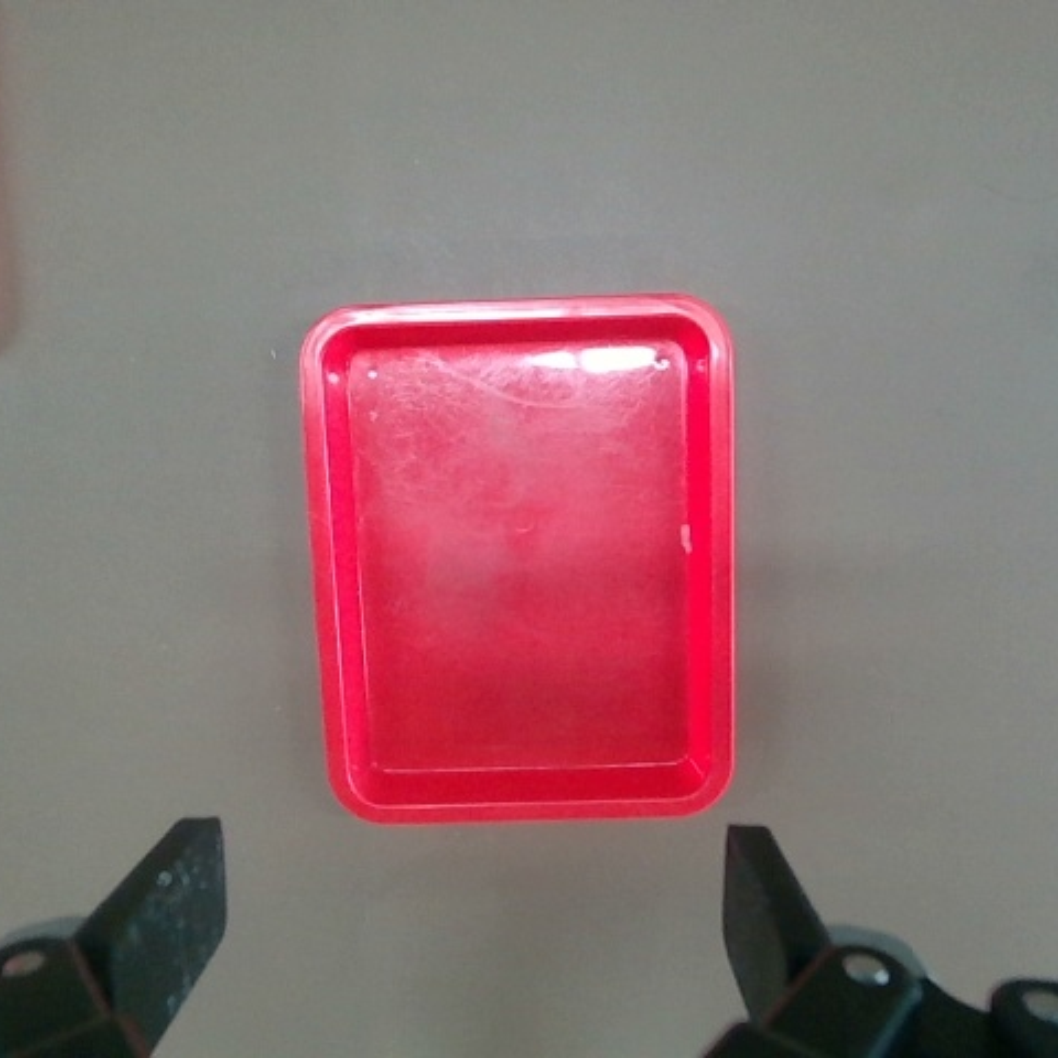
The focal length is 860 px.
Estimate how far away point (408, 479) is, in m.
0.560
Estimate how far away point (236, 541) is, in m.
0.569
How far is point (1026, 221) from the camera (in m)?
0.535
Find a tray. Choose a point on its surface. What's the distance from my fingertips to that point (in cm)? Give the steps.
Where the fingertips would meet: at (482, 843), depth ≈ 16.4 cm
Tray: at (521, 461), depth ≈ 55.8 cm
Forward = object depth − fingertip depth = 55.8 − 16.4 = 39.4 cm
Right of the fingertips ≈ -0.1 cm
Down from the fingertips ≈ -10.6 cm
Total distance = √(forward² + right² + down²) = √(39.4² + (-0.1)² + (-10.6)²) = 40.8 cm
